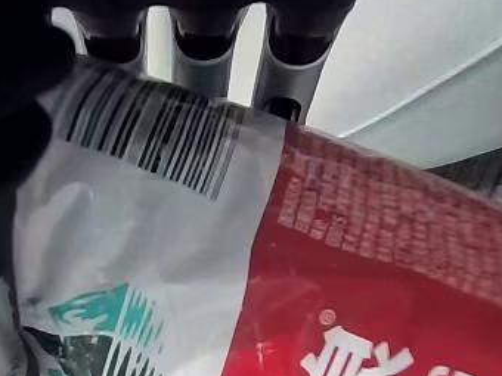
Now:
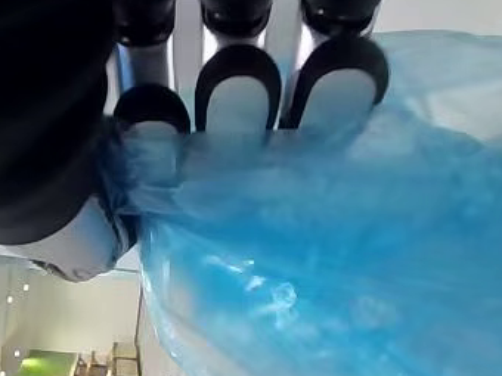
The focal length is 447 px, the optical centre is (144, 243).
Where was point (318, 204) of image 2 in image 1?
out of view
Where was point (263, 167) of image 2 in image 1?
out of view
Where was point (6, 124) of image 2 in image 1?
on the gripper
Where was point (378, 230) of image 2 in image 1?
out of view
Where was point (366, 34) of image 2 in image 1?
on the gripper
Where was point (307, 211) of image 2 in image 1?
out of view
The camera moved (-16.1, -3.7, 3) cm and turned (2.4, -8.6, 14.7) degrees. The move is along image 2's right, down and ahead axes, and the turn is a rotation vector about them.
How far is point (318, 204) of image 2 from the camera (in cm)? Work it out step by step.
Match in image 1: out of view, so can't triangulate
Depth ≈ 8.3 cm
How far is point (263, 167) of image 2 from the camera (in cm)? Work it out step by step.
Match in image 1: out of view, so can't triangulate
Depth ≈ 8.5 cm
